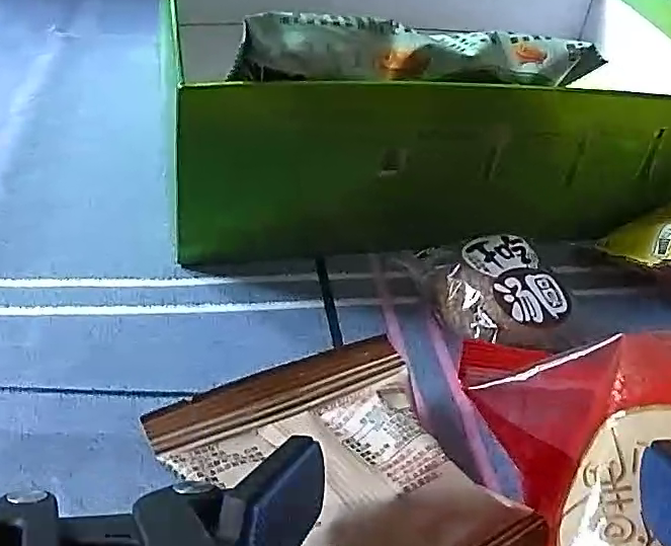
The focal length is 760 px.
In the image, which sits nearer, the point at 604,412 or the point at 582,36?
the point at 604,412

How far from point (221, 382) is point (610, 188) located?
6.56 inches

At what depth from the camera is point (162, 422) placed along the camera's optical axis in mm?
190

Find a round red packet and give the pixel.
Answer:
[631, 470]

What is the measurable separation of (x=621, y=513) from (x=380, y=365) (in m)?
0.083

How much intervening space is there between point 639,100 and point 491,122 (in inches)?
2.34

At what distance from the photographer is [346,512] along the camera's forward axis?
6.53 inches

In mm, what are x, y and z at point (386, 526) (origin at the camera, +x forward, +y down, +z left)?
(164, 57, -10)

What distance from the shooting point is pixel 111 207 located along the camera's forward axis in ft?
0.909

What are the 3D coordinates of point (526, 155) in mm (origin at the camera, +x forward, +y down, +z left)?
(262, -42, -67)

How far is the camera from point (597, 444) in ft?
0.489

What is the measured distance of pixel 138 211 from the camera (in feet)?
0.913

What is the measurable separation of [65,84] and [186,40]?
74 millimetres

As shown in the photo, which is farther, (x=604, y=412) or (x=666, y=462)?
(x=604, y=412)

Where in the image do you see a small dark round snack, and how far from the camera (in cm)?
(509, 288), 23.1 cm

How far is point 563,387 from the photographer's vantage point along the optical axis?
17.2 cm

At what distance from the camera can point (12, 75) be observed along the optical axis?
34.5 cm

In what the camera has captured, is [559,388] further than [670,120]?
No

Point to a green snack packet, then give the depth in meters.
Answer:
[418, 50], 0.236 meters

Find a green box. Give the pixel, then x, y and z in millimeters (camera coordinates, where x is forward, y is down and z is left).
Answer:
(479, 181), at (265, -33, -51)

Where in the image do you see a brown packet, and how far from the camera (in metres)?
(367, 511), 0.166 metres

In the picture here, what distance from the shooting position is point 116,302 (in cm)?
24.0
